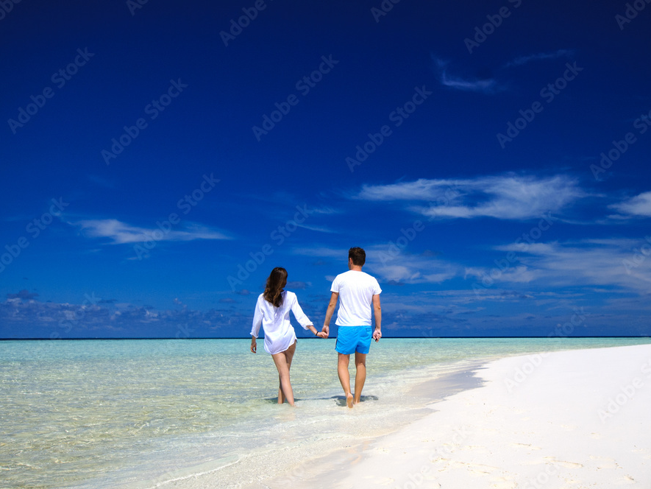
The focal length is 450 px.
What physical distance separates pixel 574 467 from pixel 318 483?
1.78 meters

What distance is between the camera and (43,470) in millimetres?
4344

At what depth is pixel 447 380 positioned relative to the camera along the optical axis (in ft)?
33.4

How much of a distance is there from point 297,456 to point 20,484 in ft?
7.68

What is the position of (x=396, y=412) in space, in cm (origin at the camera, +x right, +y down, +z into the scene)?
(98, 232, 623)

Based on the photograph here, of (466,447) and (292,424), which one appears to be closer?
(466,447)

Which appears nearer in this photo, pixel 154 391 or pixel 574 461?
pixel 574 461

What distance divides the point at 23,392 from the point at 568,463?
10.4m

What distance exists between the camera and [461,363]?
15.9 meters

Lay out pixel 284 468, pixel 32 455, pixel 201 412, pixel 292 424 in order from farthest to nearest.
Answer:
pixel 201 412 → pixel 292 424 → pixel 32 455 → pixel 284 468

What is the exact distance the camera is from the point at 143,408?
755 cm

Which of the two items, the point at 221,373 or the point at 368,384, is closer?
the point at 368,384

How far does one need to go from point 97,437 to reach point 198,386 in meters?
4.86

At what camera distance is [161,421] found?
649cm

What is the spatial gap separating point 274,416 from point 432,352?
858 inches

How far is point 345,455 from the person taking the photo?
13.1 feet

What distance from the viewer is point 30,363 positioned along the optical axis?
18.5m

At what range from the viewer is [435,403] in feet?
22.3

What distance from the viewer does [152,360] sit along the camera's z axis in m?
21.5

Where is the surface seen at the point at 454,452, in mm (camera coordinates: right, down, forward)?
(1030, 1657, 3578)

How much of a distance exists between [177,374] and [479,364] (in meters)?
9.49

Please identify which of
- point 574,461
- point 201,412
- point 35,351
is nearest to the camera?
point 574,461

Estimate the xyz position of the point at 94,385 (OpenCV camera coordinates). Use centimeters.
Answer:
(-541, 332, 1079)
